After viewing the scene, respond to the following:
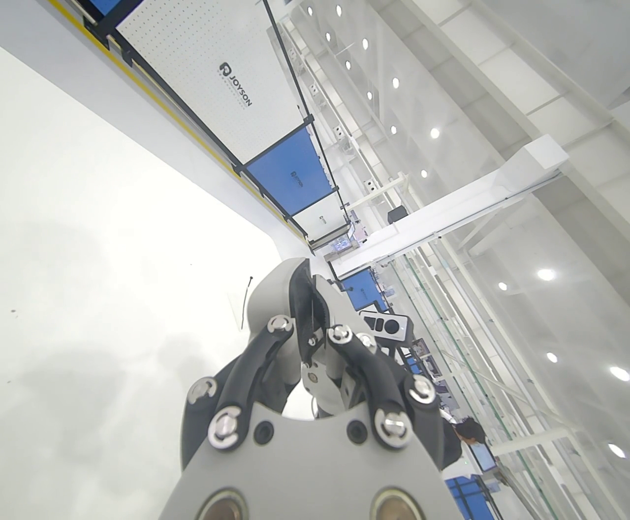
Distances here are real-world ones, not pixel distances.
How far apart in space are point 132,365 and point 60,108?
32.0cm

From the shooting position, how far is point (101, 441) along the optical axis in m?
0.175

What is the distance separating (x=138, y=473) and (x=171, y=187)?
40.0cm

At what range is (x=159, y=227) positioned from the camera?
341 mm

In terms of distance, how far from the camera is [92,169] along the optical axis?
27.1cm

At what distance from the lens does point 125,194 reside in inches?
12.05

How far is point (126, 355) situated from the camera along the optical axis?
0.740 ft

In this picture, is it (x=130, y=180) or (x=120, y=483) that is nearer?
(x=120, y=483)

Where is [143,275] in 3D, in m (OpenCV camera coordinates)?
(-0.205, 0.006, 0.285)

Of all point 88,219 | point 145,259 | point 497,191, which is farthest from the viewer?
point 497,191

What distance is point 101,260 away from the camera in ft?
0.792

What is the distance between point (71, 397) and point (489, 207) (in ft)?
9.214

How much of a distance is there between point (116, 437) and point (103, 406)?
29 millimetres

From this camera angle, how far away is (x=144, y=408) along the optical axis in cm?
22.0

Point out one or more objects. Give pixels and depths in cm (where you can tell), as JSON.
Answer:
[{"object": "tabletop", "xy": [99, 221], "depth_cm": 25.6}, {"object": "loose tie", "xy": [245, 297]}]

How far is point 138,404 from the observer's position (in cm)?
21.6

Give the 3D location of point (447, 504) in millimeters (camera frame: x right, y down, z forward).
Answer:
(32, 54, 49)

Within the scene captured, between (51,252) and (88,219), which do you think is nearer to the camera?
(51,252)
